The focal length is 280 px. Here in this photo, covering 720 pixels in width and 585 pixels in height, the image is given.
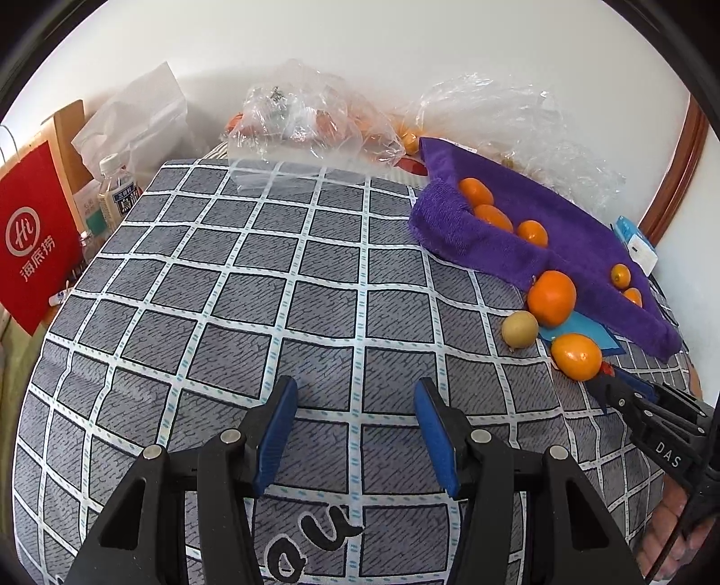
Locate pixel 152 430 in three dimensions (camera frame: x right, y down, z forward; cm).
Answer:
(-8.8, 5.1, 8.8)

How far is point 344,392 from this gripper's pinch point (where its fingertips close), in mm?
8

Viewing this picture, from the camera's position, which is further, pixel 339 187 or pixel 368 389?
pixel 339 187

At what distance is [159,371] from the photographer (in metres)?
0.107

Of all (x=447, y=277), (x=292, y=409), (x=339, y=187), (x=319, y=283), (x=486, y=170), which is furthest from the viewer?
(x=486, y=170)

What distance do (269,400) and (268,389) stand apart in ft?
0.082

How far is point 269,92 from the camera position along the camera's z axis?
0.782 feet

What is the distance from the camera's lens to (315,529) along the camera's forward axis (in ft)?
0.269

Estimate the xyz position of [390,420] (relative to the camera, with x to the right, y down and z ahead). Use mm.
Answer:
(16, 49, 119)

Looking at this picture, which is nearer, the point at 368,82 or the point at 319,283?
the point at 319,283

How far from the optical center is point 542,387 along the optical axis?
0.460 feet

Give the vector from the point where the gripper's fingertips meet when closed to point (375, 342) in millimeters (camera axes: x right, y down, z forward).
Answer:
(11, -19, 12)

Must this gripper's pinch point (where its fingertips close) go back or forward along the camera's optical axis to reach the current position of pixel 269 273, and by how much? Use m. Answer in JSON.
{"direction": "forward", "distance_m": 0.029}

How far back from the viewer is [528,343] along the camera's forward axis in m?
0.150

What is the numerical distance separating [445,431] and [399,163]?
0.331 m

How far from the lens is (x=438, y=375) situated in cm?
13.5

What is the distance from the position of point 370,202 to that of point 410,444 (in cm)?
18.9

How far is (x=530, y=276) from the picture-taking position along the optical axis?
0.184 metres

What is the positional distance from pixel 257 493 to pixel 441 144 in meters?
0.372

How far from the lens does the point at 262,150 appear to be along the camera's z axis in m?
0.227

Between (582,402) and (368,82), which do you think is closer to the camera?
(582,402)

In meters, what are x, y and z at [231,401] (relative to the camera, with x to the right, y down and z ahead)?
(-0.055, 0.039, 0.110)

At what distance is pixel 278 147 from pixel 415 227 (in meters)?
0.166

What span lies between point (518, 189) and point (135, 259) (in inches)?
16.91

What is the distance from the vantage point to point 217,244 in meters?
0.169

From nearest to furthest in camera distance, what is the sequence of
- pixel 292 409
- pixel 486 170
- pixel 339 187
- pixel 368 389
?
1. pixel 292 409
2. pixel 368 389
3. pixel 339 187
4. pixel 486 170

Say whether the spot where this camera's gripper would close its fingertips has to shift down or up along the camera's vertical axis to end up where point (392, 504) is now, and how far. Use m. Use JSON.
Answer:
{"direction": "down", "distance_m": 0.044}
